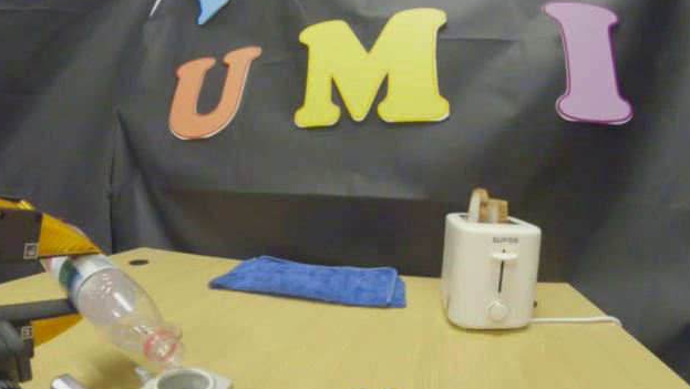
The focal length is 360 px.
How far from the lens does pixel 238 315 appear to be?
0.492m

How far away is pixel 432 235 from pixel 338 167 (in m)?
0.257

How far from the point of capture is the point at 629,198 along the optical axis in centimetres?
49.8

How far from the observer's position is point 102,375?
26.8cm

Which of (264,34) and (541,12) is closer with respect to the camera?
(541,12)

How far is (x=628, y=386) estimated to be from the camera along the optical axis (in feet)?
0.730

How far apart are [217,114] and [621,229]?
3.315 ft

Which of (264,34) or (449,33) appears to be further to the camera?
(264,34)

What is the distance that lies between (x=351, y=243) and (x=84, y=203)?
38.22 inches

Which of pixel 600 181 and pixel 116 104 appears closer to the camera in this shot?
pixel 600 181

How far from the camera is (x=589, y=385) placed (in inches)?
9.71

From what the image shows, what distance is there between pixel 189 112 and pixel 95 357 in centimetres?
83.1

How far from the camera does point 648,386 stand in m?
0.210

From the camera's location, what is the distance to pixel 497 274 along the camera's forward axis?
416mm

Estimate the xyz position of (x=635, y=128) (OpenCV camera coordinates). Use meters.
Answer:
(0.526, -0.165, 0.478)

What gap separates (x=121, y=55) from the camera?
108.8 centimetres

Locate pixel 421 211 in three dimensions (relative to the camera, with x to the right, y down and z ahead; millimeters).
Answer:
(150, 36, 680)
